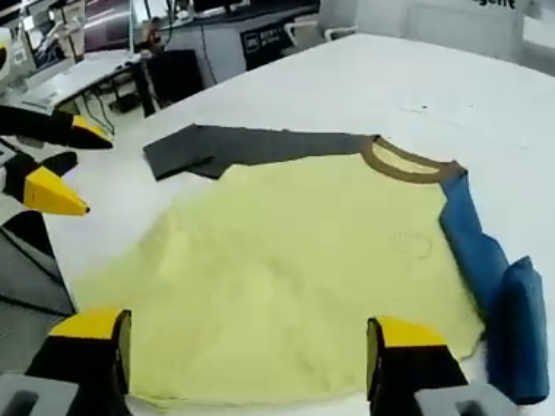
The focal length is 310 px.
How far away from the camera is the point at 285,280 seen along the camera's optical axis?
0.261 metres

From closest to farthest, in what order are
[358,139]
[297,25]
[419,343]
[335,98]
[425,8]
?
1. [419,343]
2. [358,139]
3. [335,98]
4. [425,8]
5. [297,25]

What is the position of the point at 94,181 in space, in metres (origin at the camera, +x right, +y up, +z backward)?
(-0.298, 0.038, -0.439)

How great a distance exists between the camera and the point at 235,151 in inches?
17.51

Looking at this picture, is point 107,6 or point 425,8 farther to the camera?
point 425,8

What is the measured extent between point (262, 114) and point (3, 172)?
0.455m

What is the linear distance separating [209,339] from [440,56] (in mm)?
945

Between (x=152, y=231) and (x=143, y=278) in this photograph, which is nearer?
(x=143, y=278)

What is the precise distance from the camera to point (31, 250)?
288 mm

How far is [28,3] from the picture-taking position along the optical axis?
3.398m

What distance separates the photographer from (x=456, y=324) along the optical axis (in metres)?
0.204

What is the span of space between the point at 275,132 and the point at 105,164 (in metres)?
0.302

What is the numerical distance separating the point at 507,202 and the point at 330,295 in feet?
0.818

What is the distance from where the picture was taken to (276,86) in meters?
0.647

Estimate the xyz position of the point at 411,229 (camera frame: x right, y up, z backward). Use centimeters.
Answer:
(13.5, -2.4, -29.1)

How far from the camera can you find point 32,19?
11.540ft

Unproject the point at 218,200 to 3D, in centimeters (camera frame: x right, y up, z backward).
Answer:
(-6.9, 0.8, -35.5)

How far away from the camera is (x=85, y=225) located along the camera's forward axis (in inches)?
14.04

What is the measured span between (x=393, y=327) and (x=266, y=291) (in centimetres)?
16.6

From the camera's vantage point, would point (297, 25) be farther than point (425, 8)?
Yes

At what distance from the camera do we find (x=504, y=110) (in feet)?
1.529

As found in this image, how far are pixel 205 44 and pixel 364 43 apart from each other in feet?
5.683

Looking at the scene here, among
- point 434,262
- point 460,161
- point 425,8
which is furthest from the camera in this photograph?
point 425,8
